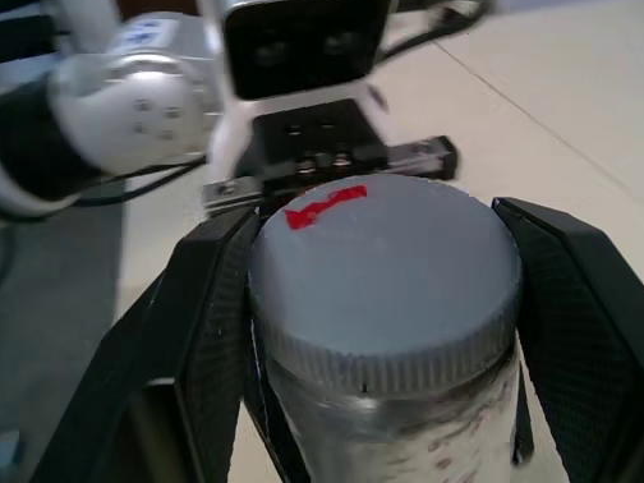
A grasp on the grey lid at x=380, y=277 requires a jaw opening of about 4.3cm.
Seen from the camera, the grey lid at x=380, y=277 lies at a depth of 8.2cm.
